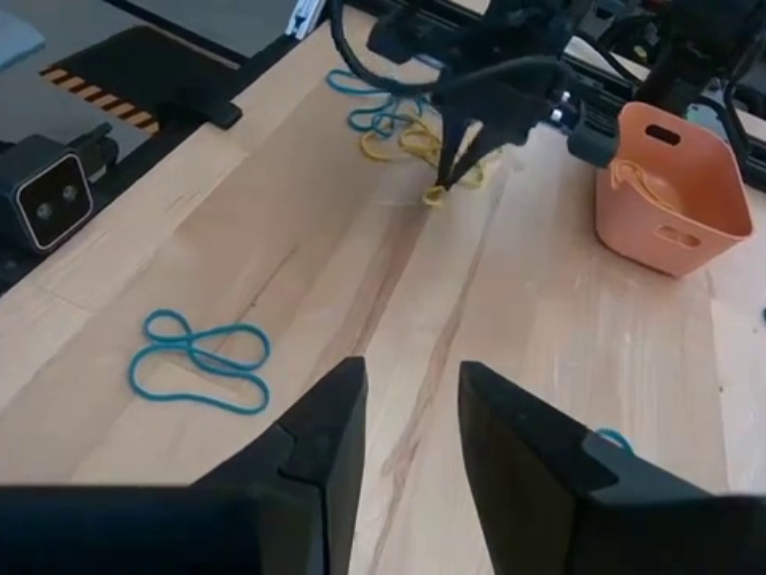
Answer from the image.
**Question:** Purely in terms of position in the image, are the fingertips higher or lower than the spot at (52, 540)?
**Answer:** higher

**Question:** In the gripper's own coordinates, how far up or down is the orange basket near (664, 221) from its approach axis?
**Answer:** down: 2.7 centimeters

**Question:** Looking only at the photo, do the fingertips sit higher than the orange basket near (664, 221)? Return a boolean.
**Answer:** false

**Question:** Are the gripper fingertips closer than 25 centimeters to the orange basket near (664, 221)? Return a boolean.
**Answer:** false

